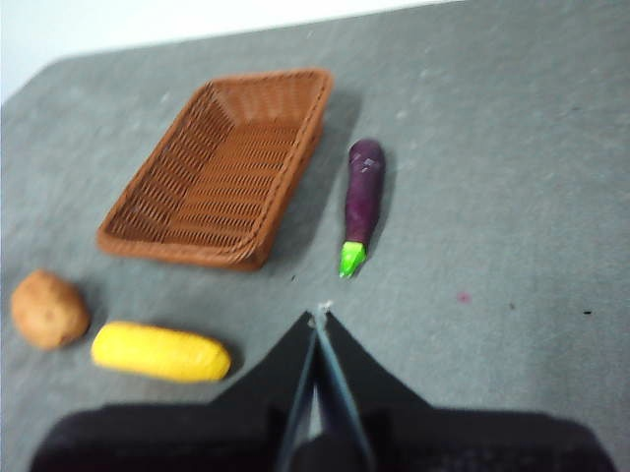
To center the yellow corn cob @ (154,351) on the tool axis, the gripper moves 14 cm to the left and 16 cm down.
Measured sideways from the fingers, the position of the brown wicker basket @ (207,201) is 14 cm to the left.
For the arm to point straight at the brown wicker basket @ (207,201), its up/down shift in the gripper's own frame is 8 cm down.
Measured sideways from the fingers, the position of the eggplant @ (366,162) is 5 cm to the right.
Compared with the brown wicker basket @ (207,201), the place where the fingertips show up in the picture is lower.
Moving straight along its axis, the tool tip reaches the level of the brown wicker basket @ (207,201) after 39 cm.
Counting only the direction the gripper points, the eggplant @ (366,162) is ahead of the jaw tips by 33 cm.
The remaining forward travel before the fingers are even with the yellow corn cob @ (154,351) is 20 cm.
